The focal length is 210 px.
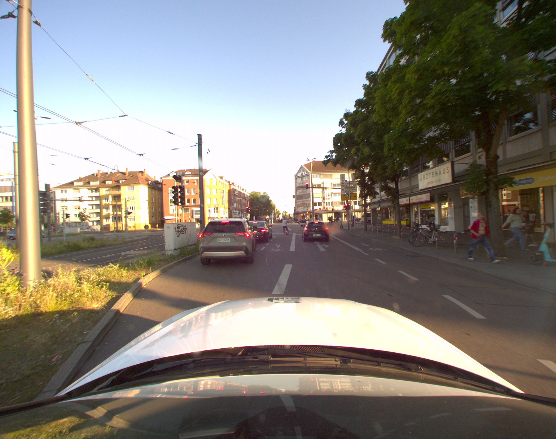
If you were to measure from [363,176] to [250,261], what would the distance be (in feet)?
54.4

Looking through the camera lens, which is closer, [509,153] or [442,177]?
[509,153]

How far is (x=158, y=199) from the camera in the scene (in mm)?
78348

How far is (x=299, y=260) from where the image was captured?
26.0 ft

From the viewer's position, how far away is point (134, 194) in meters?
67.9

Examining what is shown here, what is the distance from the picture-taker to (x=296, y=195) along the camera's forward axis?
73.5 meters

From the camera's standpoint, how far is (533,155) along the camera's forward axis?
9.70 metres

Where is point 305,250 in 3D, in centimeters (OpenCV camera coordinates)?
(122, 161, 1067)

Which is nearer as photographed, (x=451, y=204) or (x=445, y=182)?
(x=445, y=182)

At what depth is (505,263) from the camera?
6311mm

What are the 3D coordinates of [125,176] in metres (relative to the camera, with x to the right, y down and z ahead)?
(-57.04, -15.16, 75.70)

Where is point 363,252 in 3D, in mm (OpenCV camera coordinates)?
(3722, 1545, 9536)

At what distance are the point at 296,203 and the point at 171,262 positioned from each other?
66.9 metres

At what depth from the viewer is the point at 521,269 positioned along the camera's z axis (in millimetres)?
5603

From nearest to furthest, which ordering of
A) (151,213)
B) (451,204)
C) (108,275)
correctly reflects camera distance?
(108,275) < (451,204) < (151,213)

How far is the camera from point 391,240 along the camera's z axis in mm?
12905

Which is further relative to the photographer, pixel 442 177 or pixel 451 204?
pixel 451 204

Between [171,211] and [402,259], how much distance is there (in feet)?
243

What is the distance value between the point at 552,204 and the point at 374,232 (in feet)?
33.7

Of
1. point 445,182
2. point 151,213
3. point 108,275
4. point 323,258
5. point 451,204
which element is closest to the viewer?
point 108,275

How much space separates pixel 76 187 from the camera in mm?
70508

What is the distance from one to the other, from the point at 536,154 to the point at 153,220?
288ft

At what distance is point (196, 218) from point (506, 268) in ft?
240
